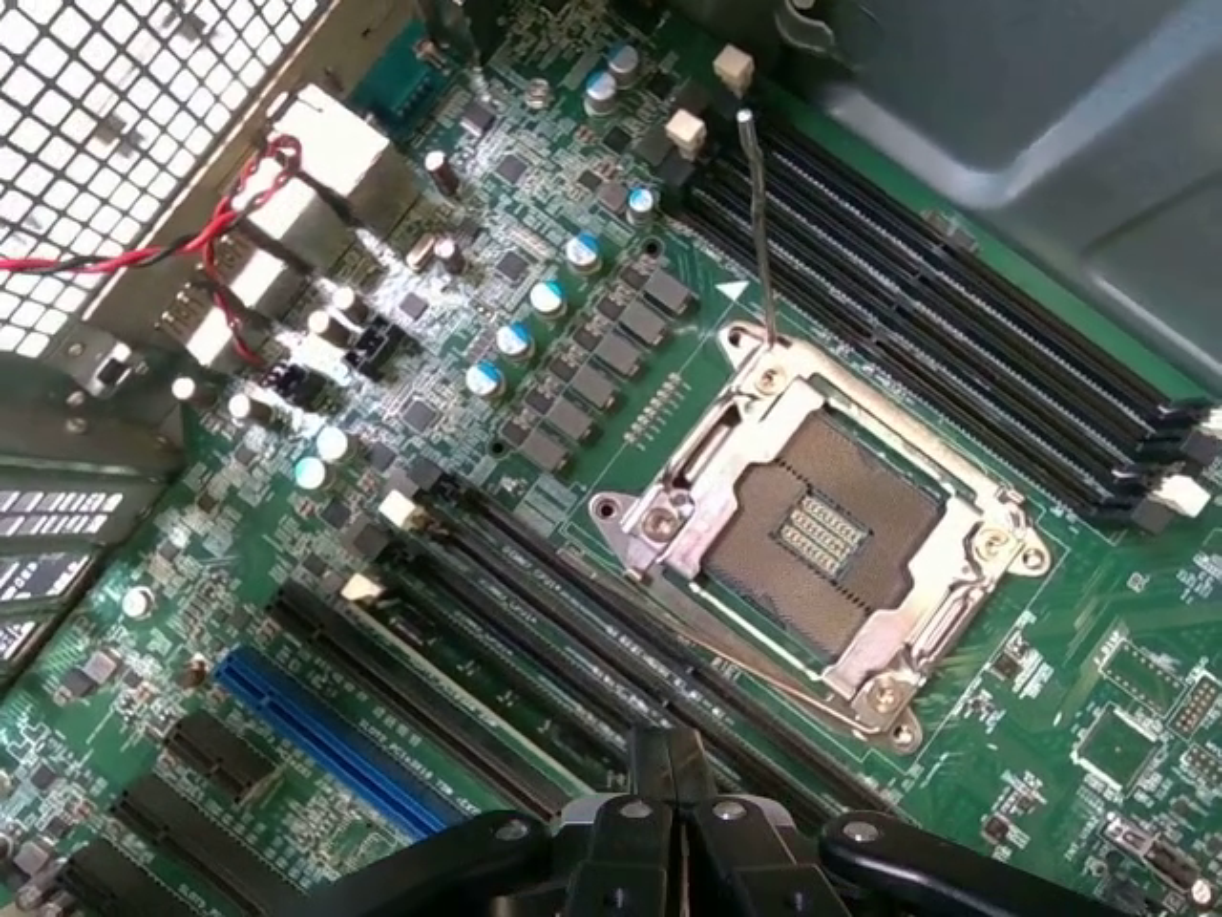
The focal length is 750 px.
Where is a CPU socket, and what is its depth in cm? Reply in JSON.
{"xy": [808, 501], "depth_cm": 19.4}
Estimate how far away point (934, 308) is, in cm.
19.4
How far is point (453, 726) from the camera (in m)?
0.185
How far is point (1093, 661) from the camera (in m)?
0.190
